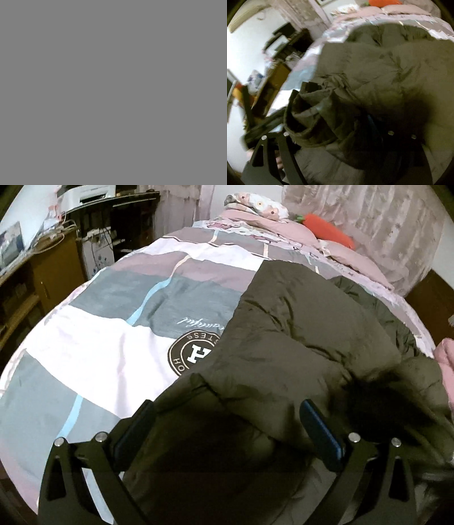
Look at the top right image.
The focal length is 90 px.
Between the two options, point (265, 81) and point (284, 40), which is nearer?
point (265, 81)

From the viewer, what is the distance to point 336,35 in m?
0.564

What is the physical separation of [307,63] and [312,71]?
0.125 metres

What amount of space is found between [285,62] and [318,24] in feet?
2.826

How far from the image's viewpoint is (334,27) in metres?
0.832

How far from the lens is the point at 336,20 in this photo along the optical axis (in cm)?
87.3

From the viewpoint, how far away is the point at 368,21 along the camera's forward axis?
0.517 meters

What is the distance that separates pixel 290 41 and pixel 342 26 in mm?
977

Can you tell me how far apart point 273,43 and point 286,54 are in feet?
1.122

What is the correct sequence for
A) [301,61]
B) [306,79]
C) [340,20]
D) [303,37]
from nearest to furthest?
[306,79] → [301,61] → [340,20] → [303,37]

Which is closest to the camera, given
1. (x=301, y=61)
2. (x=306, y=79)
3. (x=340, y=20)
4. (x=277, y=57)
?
(x=306, y=79)

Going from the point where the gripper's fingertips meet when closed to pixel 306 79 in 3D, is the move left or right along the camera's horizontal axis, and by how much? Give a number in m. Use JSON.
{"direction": "left", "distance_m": 0.154}

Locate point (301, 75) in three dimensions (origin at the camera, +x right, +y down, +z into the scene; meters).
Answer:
(-0.206, -0.092, 0.436)

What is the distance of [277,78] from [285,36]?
1.041 m

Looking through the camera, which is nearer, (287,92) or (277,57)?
(287,92)

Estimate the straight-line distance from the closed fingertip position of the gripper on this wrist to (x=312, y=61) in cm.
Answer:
42.1

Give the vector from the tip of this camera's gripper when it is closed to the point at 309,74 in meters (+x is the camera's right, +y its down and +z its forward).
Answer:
(-0.148, -0.127, 0.272)

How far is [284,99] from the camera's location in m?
0.398

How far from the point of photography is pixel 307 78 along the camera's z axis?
38.2 centimetres

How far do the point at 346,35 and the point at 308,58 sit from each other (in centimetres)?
29.1

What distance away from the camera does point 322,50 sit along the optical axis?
22.4cm

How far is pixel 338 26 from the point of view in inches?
29.94

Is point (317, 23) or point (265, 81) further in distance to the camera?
point (317, 23)

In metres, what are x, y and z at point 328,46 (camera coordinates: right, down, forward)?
(-0.028, -0.121, 0.210)

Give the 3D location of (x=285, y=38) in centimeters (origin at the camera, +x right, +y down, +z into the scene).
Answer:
(-92.0, -94.0, 107.7)

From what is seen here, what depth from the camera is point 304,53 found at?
1.668 meters
